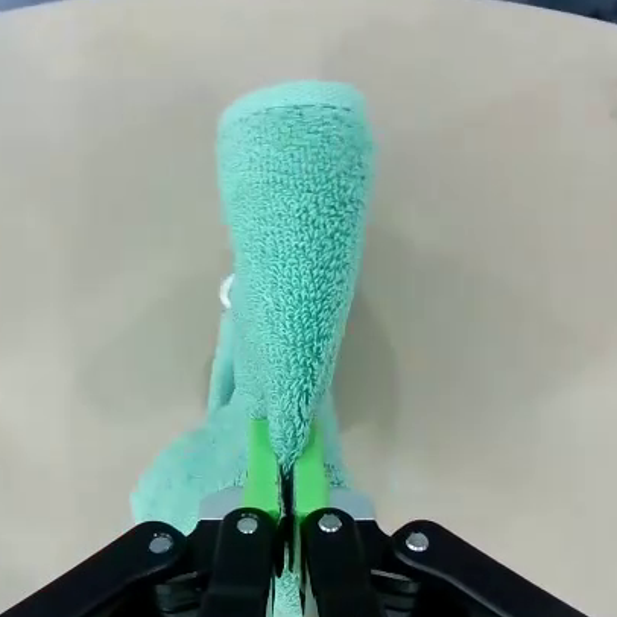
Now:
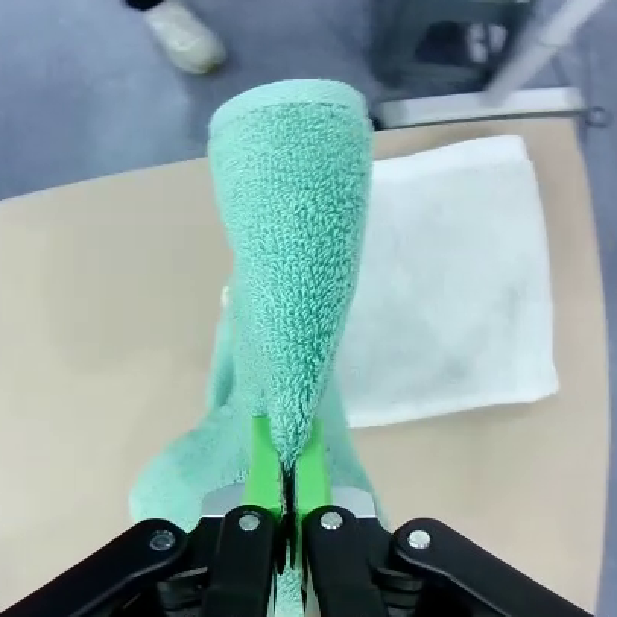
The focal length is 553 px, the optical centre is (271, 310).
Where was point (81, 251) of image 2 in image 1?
[427, 64]
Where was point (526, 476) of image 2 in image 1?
out of view
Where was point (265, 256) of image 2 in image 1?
moved
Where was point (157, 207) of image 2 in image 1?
[528, 43]
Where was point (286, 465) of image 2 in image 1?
moved
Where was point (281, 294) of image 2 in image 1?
moved
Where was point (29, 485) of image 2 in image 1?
hidden
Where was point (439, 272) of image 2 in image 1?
out of view
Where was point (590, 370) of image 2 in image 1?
out of view
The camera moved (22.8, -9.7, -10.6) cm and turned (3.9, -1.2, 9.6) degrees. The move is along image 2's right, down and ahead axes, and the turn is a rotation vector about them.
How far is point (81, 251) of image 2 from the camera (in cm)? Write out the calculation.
In image 1: (427, 64)
Lens distortion: too large to triangulate
Estimated depth ≈ 41.9 cm
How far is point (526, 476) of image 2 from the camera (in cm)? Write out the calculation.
In image 1: out of view, so can't triangulate
Estimated depth ≈ 39.1 cm
